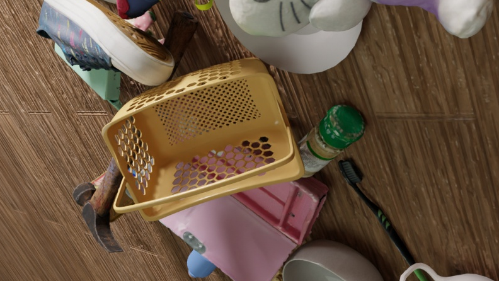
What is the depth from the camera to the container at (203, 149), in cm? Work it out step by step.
Edge pixels: (112, 206), (299, 151)
Actual span parallel to the image plane ≈ 20.2 cm
Span in pixels = √((299 − 112)² + (206 − 151)²) = 195 px
Focal length ≈ 580 px
Depth = focal length × actual span / span in pixels = 580 × 20.2 / 195 = 60.1 cm
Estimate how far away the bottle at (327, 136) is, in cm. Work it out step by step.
Edge pixels: (301, 159), (360, 113)
Actual span parallel to the image plane ≈ 8.0 cm
Span in pixels = √((360 − 301)² + (159 − 113)²) = 75 px
Depth = focal length × actual span / span in pixels = 580 × 8.0 / 75 = 61.9 cm
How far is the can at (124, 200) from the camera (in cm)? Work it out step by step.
Edge pixels: (103, 172), (124, 214)
Actual span parallel to the image plane ≈ 7.9 cm
Span in pixels = √((124 − 103)² + (214 − 172)²) = 47 px
Depth = focal length × actual span / span in pixels = 580 × 7.9 / 47 = 97.5 cm
